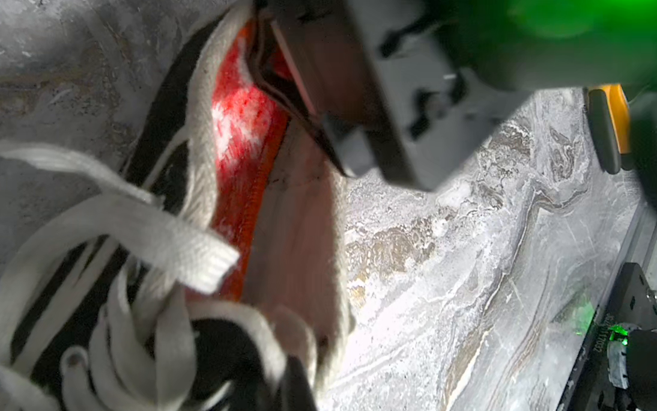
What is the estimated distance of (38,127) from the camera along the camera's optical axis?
0.144 metres

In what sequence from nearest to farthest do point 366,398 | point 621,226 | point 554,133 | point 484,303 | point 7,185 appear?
1. point 7,185
2. point 366,398
3. point 484,303
4. point 554,133
5. point 621,226

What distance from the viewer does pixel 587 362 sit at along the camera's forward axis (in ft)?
1.283

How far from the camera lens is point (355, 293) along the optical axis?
0.242m

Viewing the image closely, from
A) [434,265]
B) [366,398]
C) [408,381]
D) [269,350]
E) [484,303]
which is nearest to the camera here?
[269,350]

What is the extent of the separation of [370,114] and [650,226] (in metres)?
0.559

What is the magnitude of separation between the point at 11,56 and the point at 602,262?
0.503 metres

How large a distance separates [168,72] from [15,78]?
2.32 inches

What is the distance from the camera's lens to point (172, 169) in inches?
4.69

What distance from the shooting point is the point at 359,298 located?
0.243m

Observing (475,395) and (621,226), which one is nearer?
(475,395)

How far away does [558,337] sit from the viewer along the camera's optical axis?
1.233 feet

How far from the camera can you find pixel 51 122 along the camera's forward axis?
147mm

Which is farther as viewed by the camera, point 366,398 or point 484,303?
point 484,303

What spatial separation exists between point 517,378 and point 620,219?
0.814 feet

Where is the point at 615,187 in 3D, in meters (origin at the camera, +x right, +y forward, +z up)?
(0.305, 0.482, 0.023)

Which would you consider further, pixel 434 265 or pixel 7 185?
pixel 434 265

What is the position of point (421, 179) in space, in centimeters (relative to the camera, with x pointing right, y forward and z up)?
(2.3, 10.6, 0.7)

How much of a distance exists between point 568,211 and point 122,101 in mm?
397

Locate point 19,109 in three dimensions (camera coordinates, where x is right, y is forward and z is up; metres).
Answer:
(-0.121, 0.140, 0.035)

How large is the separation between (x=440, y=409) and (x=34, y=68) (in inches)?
11.17

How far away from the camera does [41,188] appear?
14.5 cm

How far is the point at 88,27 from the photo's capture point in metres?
0.156
